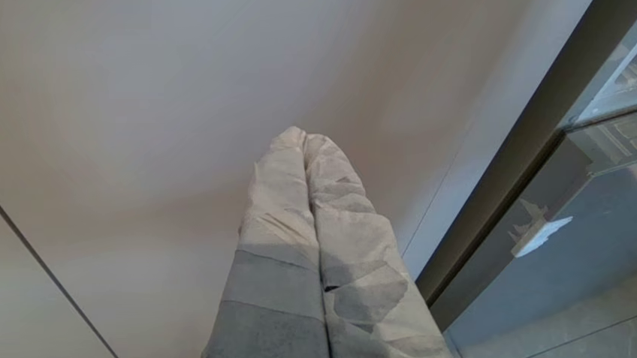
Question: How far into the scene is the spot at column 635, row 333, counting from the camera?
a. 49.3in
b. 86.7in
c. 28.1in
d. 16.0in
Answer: a

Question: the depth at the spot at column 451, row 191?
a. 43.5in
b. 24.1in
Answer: b

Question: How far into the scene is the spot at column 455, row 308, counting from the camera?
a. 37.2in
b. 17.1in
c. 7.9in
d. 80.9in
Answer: a

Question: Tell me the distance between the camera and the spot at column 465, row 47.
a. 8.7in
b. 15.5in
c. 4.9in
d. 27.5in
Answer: b

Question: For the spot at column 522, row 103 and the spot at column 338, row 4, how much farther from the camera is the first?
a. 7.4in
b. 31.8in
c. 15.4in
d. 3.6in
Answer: a

